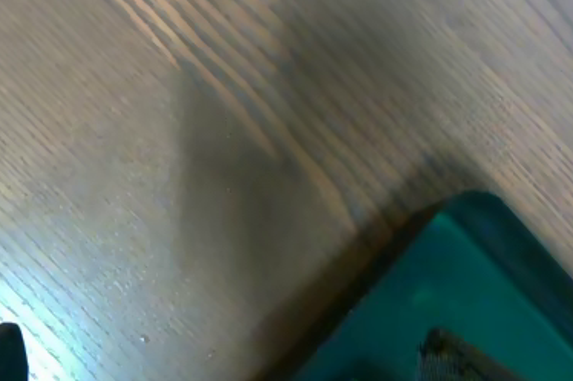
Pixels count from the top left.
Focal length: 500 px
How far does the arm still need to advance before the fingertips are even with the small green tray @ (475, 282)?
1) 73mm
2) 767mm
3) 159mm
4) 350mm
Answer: 3)
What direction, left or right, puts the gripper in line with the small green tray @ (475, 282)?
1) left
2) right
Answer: 2)
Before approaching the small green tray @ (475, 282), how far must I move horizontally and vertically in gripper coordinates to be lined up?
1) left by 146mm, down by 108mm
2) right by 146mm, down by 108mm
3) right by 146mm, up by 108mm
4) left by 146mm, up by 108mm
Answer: 2)
